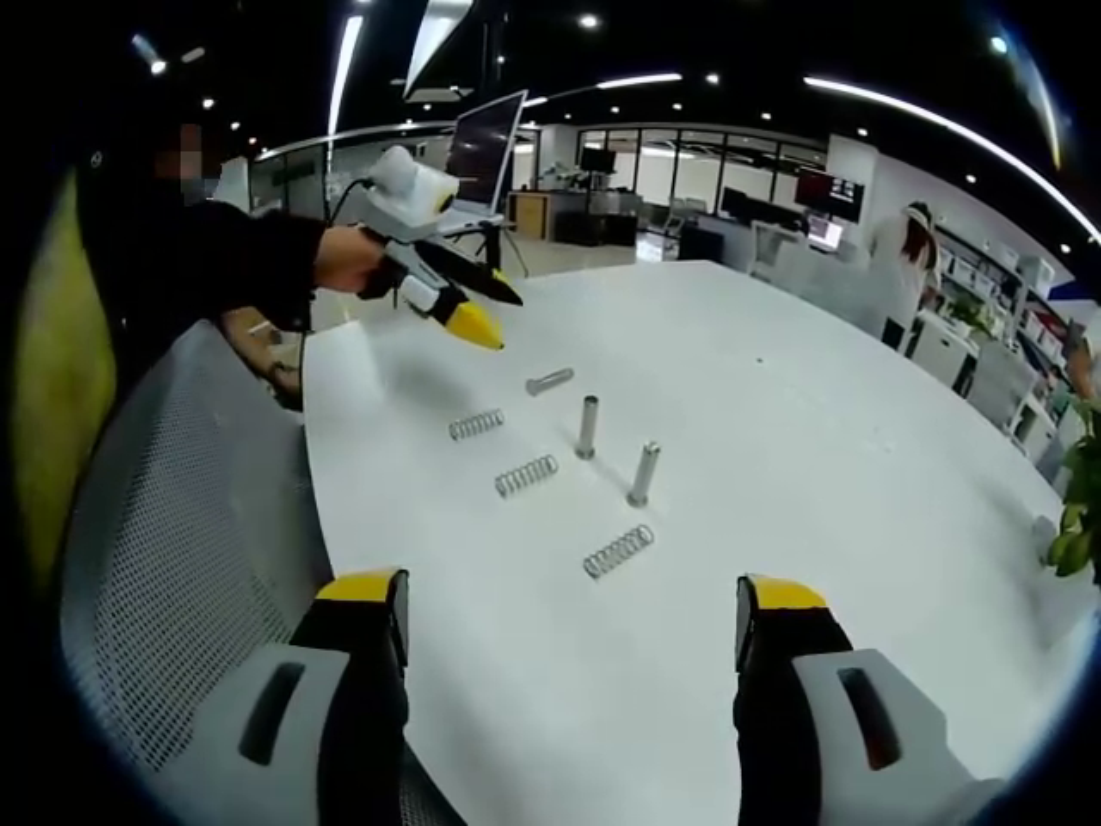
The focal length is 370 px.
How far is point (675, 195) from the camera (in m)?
4.988
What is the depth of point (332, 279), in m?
0.267
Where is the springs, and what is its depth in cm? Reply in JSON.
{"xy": [528, 477], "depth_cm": 29.7}
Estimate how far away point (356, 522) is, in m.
0.244
